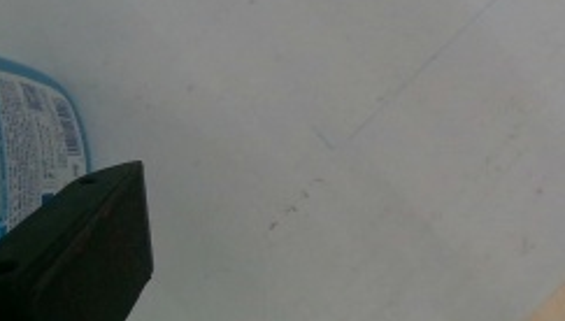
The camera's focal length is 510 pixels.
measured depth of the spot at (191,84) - 236 mm.
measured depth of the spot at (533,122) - 233 mm.
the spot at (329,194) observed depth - 235 mm.
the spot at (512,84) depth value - 234 mm.
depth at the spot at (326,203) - 235 mm.
